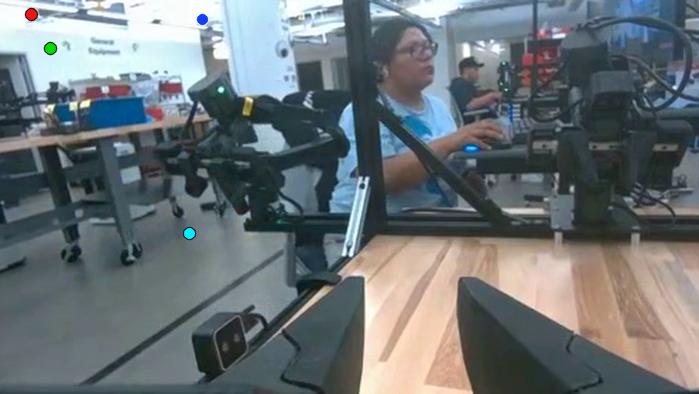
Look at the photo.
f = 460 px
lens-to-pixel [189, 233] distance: 13 ft.
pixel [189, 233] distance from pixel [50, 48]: 9 ft.
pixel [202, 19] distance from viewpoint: 16 ft.
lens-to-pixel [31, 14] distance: 16 ft.
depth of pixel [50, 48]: 16 ft.
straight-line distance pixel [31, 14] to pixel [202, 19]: 6 ft.
